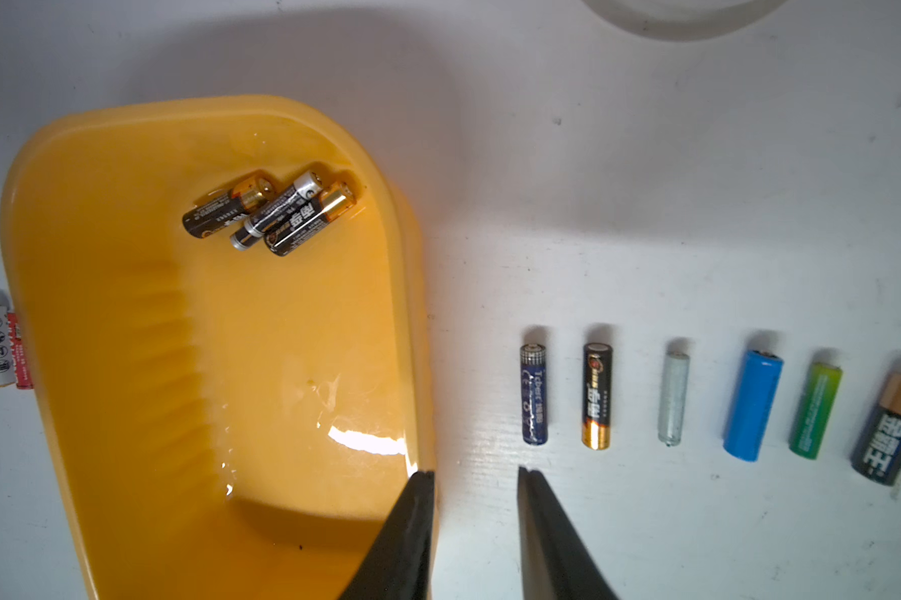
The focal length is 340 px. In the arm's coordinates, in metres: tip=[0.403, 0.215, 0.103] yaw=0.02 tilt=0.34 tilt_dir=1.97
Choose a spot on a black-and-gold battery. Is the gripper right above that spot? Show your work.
Black-and-gold battery: at (597, 355)
Where the gripper would land: (494, 370)
Error right in the picture ≈ 0.050 m
Error up in the picture ≈ 0.014 m
Picture right, in the arm's axes = (cos(yaw), sin(yaw)) = (cos(0.02), sin(0.02)) = (1.000, 0.020)
Picture up, in the arm's axes = (-sin(yaw), cos(yaw)) = (-0.020, 1.000)
Move = error right × picture right + error up × picture up = 0.050 × (1.000, 0.020) + 0.014 × (-0.020, 1.000) = (0.050, 0.015) m
Goal = tip + move = (0.403, 0.215) + (0.050, 0.015) = (0.453, 0.230) m
Length of the move = √(0.050² + 0.015²) = 0.052 m
Lined up (within 0.02 m)? 0.052 ≥ 0.02, so no
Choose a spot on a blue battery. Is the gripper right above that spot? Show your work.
Blue battery: at (762, 365)
Where the gripper would land: (494, 370)
Error right in the picture ≈ 0.123 m
Error up in the picture ≈ 0.013 m
Picture right, in the arm's axes = (cos(yaw), sin(yaw)) = (cos(0.02), sin(0.02)) = (1.000, 0.020)
Picture up, in the arm's axes = (-sin(yaw), cos(yaw)) = (-0.020, 1.000)
Move = error right × picture right + error up × picture up = 0.123 × (1.000, 0.020) + 0.013 × (-0.020, 1.000) = (0.123, 0.015) m
Goal = tip + move = (0.403, 0.215) + (0.123, 0.015) = (0.526, 0.230) m
Length of the move = √(0.123² + 0.015²) = 0.124 m
Lined up (within 0.02 m)? 0.124 ≥ 0.02, so no
